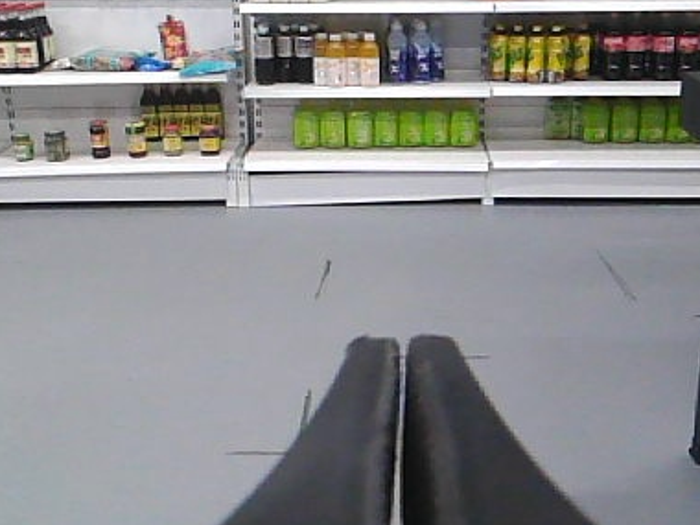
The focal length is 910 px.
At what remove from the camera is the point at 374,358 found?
0.378 feet

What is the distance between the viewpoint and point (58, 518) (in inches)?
66.15

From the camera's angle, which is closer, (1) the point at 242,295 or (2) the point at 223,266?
(1) the point at 242,295

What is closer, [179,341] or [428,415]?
[428,415]

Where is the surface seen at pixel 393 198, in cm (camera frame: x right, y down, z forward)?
(15.2, -23.1, 326.7)

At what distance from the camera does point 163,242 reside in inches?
116.37

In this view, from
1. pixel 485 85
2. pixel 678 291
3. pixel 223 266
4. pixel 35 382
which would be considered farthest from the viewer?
pixel 485 85

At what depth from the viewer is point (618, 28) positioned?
3.231m

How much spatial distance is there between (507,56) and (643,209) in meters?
0.729

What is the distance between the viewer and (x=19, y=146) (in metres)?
3.253

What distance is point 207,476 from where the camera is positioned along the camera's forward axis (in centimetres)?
177.6

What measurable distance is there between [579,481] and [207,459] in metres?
0.705

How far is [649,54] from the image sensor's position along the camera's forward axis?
3189mm

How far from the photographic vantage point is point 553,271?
2.660 metres

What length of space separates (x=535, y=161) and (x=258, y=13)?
1111 mm

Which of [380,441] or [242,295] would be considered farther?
[242,295]

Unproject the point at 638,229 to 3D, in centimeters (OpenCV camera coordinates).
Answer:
(95.5, -10.9, 299.5)

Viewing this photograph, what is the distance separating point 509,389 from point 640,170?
1460 mm

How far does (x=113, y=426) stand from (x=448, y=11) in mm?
1855

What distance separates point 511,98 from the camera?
3.472m

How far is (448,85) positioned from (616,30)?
2.135ft

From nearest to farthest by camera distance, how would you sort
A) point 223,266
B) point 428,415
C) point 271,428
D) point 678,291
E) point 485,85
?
point 428,415
point 271,428
point 678,291
point 223,266
point 485,85

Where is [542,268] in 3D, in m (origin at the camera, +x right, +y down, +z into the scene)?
(0.567, 0.017, 2.691)
